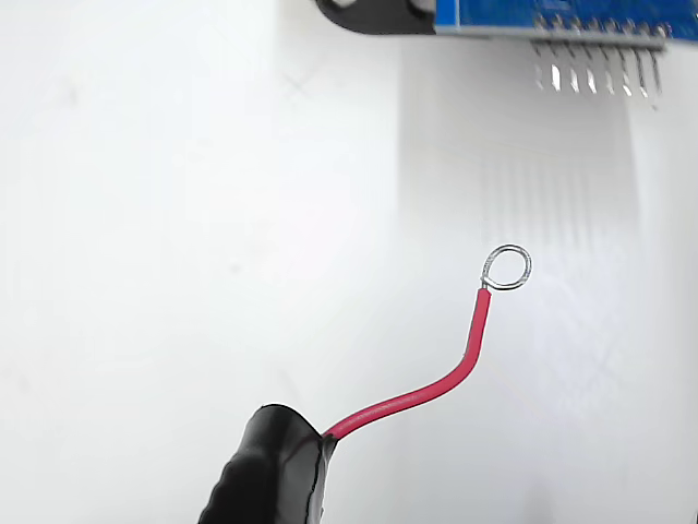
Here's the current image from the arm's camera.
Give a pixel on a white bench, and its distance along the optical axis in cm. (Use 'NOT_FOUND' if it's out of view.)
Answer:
(165, 274), 26.5 cm
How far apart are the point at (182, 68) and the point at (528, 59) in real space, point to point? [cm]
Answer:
14.0
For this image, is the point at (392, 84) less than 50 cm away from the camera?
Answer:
yes
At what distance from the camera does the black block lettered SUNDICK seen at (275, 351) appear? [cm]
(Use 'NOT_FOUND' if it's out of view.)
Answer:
NOT_FOUND
